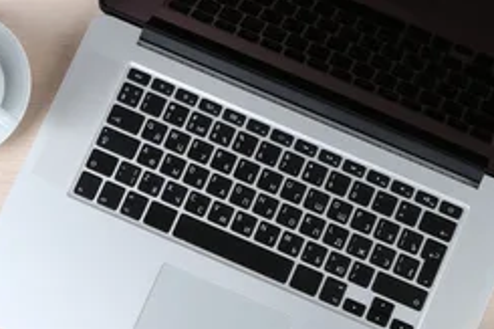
the depth at the surface at <357, 118>? Answer: The depth is 111.1 cm.
How far from the surface at <283, 194> is the laptop at <285, 150>? Answer: About 3.4 cm, straight-line.
What is the depth value of the laptop keyboard at <271, 202>? Answer: Roughly 111.5 cm.
